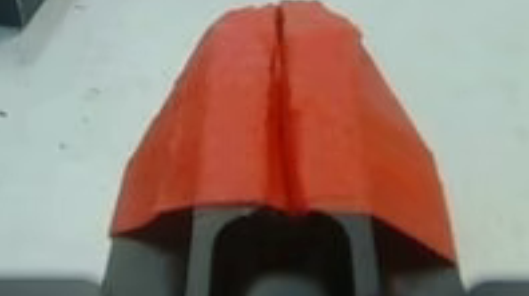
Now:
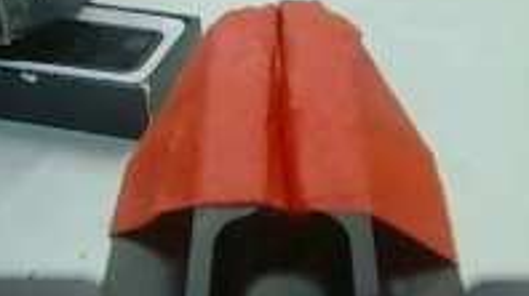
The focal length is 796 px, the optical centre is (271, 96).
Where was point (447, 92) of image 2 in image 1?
out of view
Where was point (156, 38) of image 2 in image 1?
out of view
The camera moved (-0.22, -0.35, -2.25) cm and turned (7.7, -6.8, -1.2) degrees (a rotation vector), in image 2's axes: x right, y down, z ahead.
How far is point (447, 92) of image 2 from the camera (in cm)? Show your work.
In image 1: out of view, so can't triangulate
Depth by eye ≈ 24.8 cm
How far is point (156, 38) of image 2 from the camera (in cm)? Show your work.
In image 1: out of view, so can't triangulate
Depth by eye ≈ 24.8 cm
